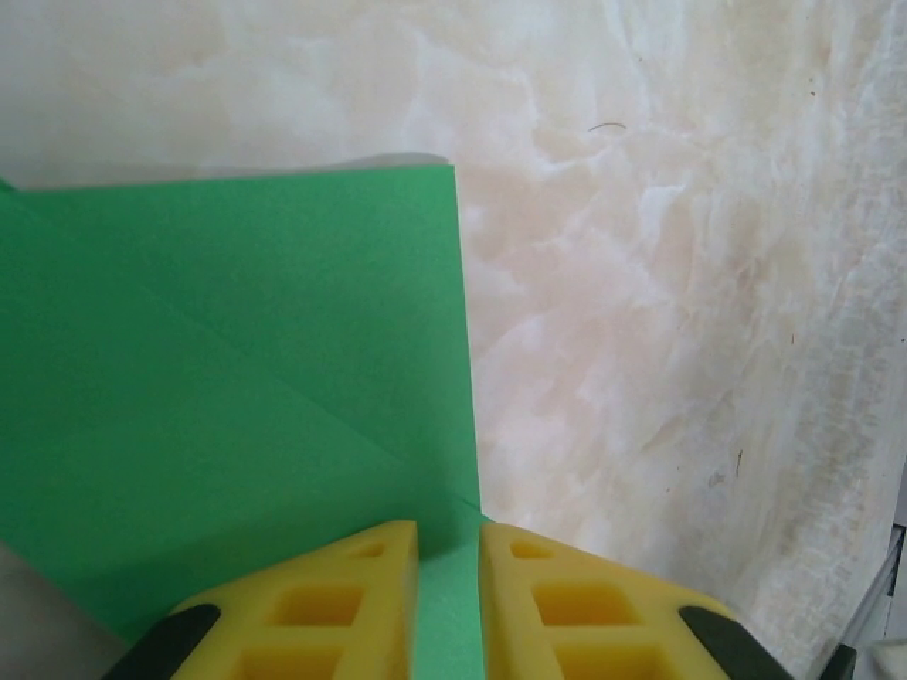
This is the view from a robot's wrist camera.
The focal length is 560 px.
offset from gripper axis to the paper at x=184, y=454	left: 31 millimeters, up: 32 millimeters
